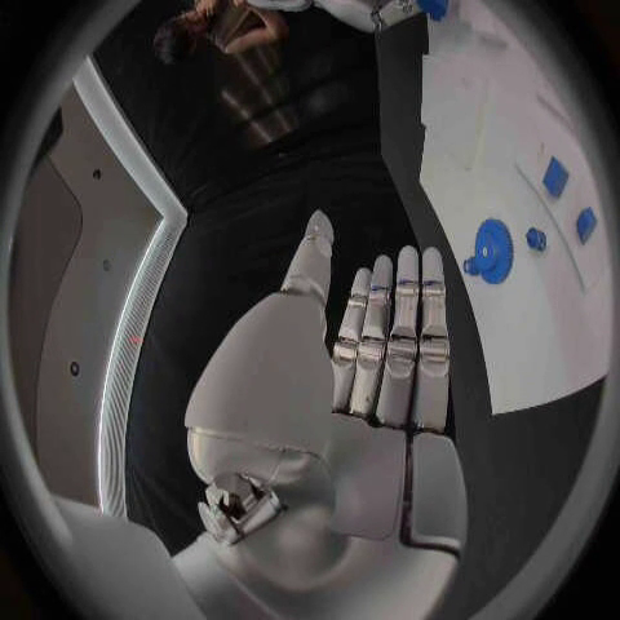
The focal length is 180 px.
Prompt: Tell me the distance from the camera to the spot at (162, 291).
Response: 117.7 cm.

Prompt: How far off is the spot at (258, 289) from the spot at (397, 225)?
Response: 72.0 cm.

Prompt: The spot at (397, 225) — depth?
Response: 74.8 cm.

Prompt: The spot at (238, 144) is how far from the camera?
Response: 97.2 cm.

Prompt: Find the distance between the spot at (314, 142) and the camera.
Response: 96.3 cm.

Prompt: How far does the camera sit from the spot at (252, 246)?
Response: 97.7 cm.

